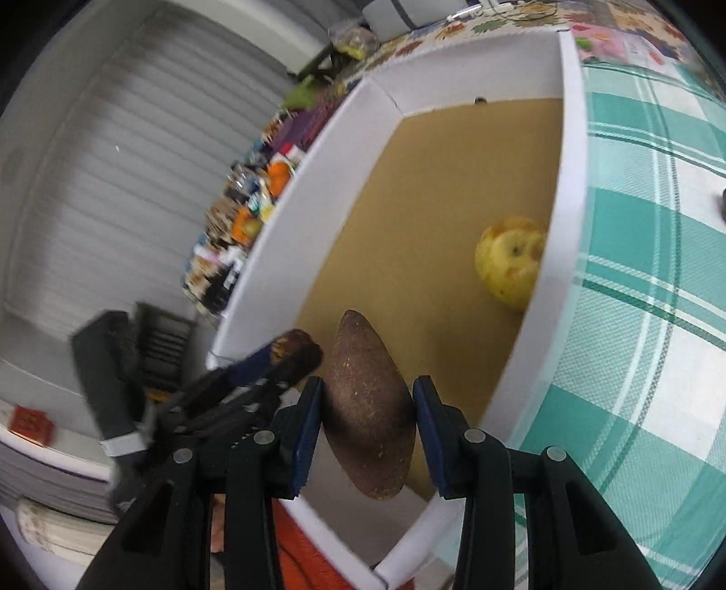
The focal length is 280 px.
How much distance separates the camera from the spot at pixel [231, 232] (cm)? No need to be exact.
About 79 cm.
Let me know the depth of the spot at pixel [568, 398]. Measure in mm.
About 148 mm.
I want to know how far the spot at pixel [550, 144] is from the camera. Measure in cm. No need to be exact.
About 20 cm.
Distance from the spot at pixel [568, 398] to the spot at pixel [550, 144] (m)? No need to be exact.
About 0.24 m.
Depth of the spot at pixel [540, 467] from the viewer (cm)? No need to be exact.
About 6 cm.
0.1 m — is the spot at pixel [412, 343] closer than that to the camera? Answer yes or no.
No.
